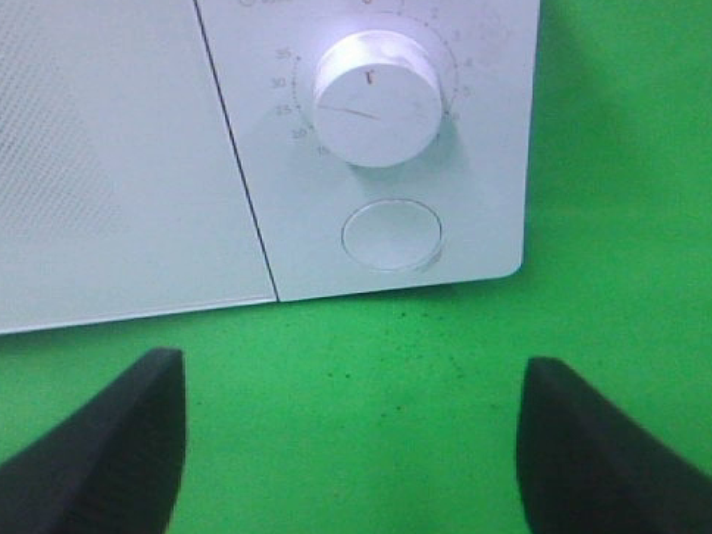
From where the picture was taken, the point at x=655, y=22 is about 42.9 cm away.
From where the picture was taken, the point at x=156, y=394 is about 9.9 cm away.
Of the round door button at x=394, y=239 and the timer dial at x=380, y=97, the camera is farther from the round door button.
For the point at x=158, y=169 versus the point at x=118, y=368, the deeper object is the point at x=118, y=368.
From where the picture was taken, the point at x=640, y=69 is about 39.6 cm away.
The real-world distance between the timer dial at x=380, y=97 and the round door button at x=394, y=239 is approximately 6.9 cm.
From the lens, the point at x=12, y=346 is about 29.4 cm away.
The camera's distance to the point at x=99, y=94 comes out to 21.2 cm.
